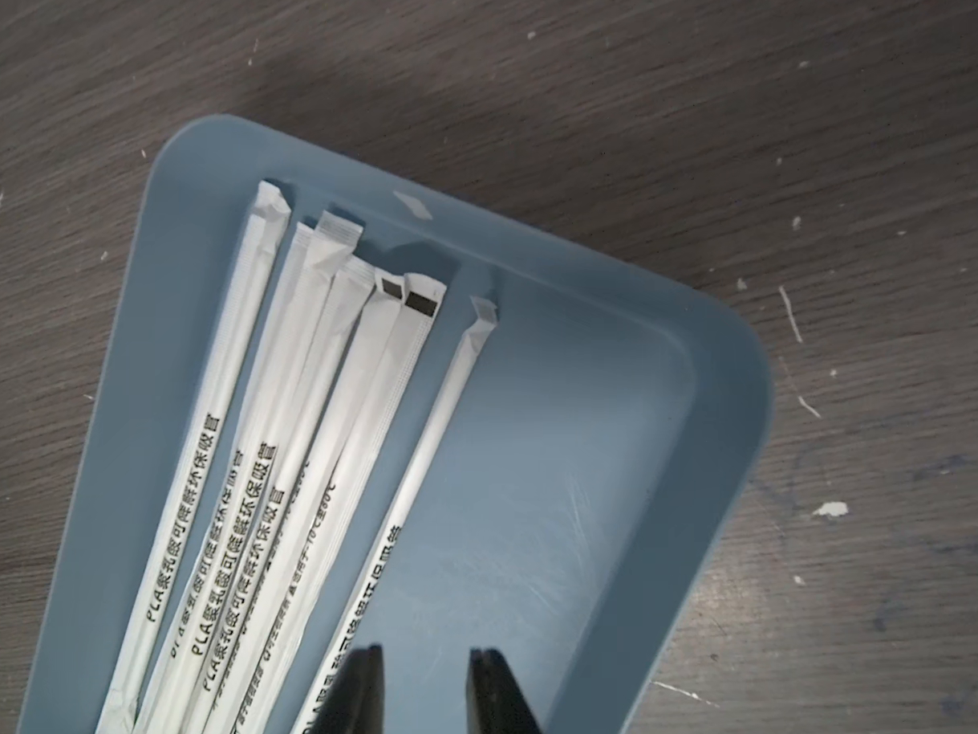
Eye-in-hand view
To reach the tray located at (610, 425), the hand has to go right.
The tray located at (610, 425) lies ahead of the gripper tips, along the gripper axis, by 8.4 centimetres.
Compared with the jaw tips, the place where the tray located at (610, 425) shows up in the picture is higher.
